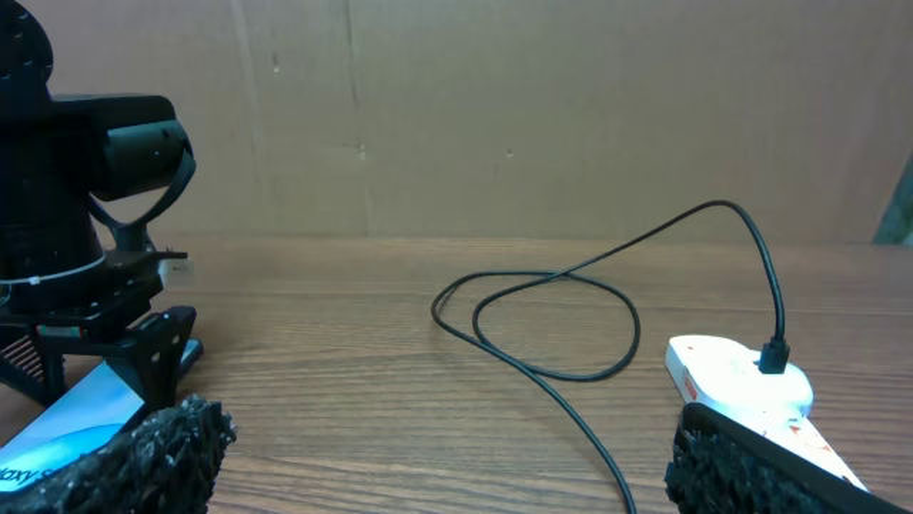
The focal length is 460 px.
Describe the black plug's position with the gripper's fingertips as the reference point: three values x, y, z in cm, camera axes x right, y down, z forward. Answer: 20.6, 2.9, 19.8
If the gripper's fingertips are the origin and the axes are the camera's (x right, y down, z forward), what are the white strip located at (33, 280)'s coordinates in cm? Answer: -25.8, -1.9, 18.8
